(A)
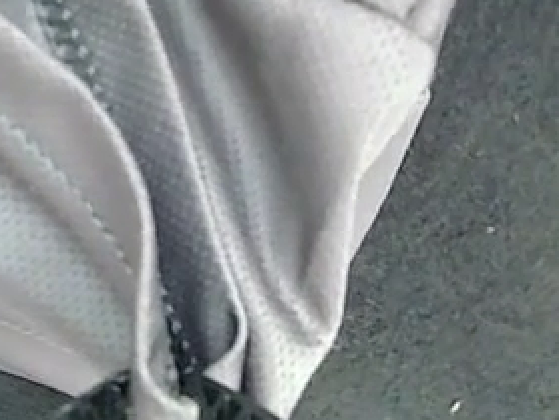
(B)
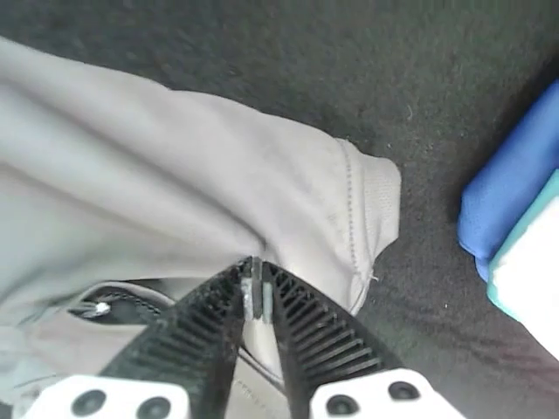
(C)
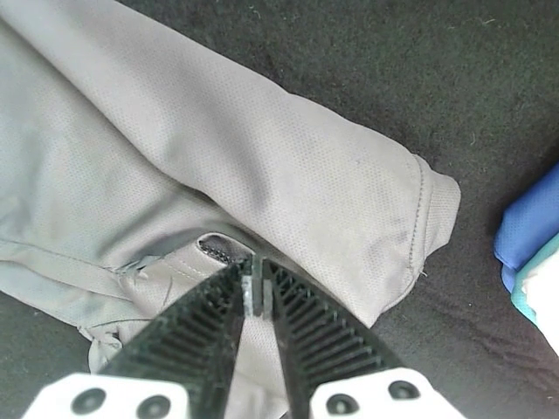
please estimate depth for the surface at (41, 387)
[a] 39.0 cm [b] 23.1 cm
[b] 23.1 cm
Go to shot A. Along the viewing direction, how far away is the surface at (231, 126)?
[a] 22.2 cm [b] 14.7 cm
[b] 14.7 cm
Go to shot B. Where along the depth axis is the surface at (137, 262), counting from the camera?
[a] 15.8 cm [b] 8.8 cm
[a] 15.8 cm
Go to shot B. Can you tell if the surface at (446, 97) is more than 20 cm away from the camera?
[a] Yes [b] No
[b] No
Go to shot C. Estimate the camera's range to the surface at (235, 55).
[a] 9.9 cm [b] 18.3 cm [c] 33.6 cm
[b] 18.3 cm
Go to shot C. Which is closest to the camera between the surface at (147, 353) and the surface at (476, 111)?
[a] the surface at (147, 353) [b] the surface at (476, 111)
[a] the surface at (147, 353)
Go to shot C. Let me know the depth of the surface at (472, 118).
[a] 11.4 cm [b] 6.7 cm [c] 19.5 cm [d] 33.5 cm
[c] 19.5 cm
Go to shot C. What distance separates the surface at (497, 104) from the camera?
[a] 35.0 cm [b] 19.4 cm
[b] 19.4 cm
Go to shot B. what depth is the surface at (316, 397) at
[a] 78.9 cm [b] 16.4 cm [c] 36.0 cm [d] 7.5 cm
[d] 7.5 cm
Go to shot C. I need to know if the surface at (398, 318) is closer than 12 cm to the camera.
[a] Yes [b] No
[b] No
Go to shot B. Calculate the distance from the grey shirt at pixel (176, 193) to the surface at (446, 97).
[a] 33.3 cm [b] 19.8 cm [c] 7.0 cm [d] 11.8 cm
[d] 11.8 cm
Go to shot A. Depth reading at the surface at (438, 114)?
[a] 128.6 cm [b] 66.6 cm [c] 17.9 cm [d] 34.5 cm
[c] 17.9 cm
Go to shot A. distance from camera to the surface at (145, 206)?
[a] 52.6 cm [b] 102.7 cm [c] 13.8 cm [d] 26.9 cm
[c] 13.8 cm
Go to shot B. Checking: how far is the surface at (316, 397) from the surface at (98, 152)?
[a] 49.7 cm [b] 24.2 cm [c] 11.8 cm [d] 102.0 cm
[c] 11.8 cm
